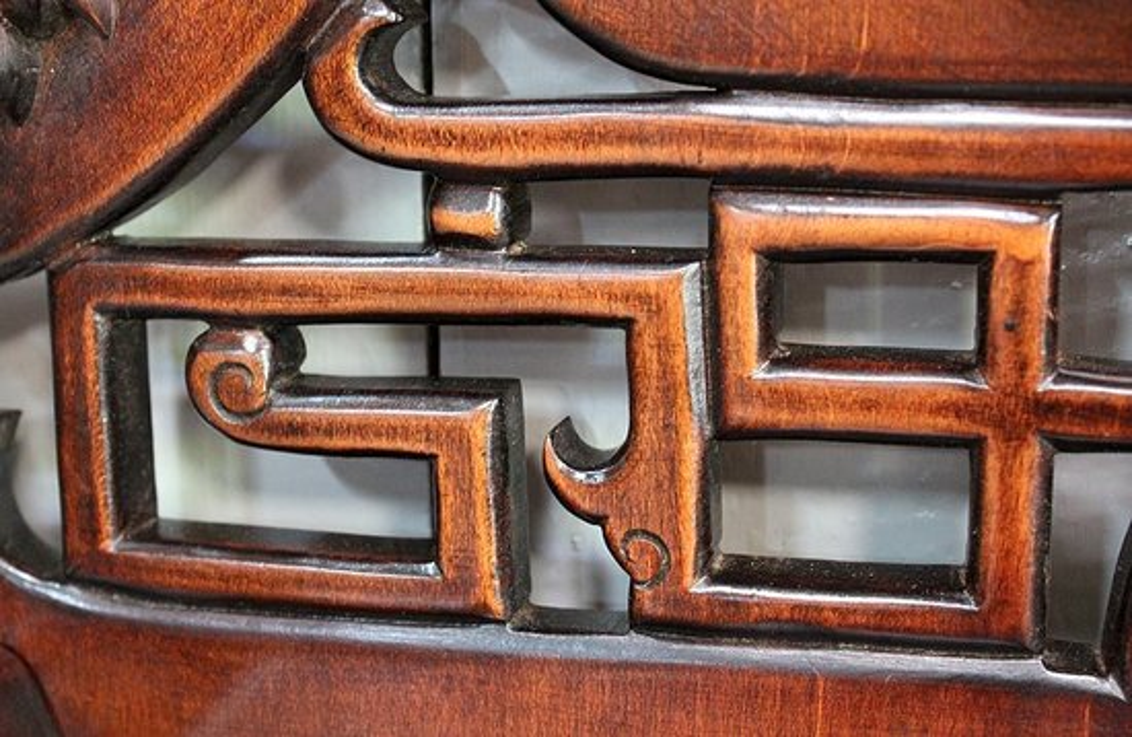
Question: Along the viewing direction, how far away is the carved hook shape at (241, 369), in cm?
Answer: Close to 62.1 cm.

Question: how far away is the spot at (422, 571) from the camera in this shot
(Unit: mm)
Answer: It's roughly 623 mm from the lens.

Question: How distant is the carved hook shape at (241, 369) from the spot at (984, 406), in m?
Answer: About 0.193 m, straight-line.

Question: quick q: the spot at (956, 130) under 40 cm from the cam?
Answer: Nope

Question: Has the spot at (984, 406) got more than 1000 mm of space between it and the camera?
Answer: Nope

